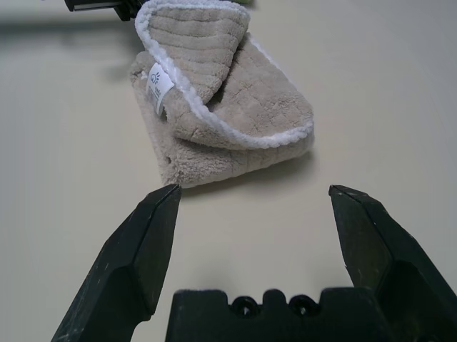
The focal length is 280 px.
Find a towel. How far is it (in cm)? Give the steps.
Position in the image: (229, 107)
Edge pixels: (138, 105), (273, 62)
Apparent size = √((273 - 138)² + (105 - 62)²) = 142 px
Real size ≈ 13.0 cm
Distance from the camera = focal length × real size / apparent size = 280 × 13.0 / 142 = 25.6 cm
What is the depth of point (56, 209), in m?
0.186
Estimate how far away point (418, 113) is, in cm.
32.5
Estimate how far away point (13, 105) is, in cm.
23.4
